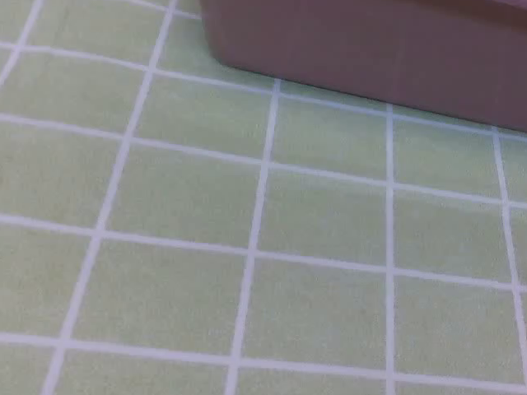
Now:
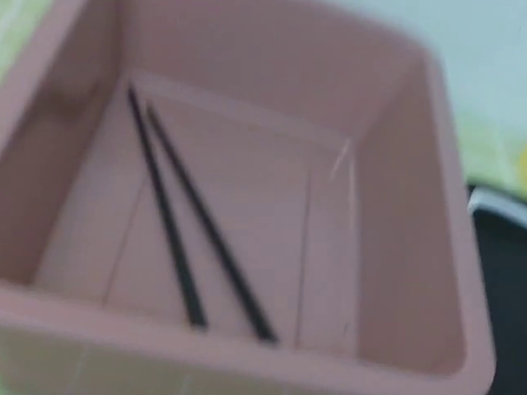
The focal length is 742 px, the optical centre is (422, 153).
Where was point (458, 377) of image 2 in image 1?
out of view
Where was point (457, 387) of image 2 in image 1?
out of view
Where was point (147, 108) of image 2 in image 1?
out of view
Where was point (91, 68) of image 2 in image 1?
out of view
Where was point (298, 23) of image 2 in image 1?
out of view
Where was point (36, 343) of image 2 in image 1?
out of view
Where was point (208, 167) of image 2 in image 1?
out of view
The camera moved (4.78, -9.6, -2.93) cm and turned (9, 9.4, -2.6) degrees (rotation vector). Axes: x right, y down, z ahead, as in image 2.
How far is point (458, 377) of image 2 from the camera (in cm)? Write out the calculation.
Match in image 1: out of view, so can't triangulate
Depth by eye ≈ 31.7 cm
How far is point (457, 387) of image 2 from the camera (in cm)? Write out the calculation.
Match in image 1: out of view, so can't triangulate
Depth by eye ≈ 31.4 cm
